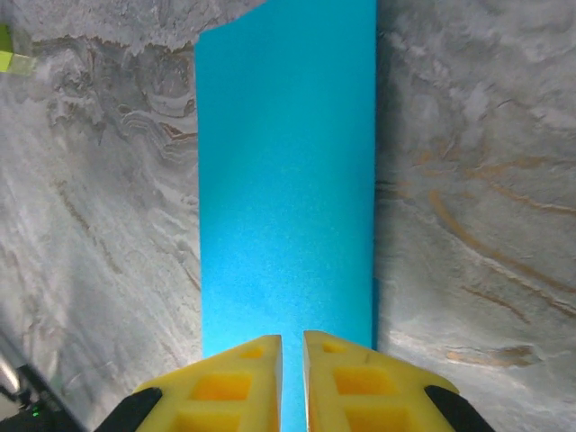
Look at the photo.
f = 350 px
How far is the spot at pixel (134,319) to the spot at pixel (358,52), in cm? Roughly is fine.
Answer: 21 centimeters.
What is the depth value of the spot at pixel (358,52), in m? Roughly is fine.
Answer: 0.11 meters.
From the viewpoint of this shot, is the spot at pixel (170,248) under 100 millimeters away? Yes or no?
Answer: No.
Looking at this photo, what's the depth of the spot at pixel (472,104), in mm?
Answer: 96 millimeters.
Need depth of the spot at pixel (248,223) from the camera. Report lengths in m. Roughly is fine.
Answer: 0.15 meters.
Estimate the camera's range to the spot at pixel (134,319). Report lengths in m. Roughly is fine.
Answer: 0.24 meters.
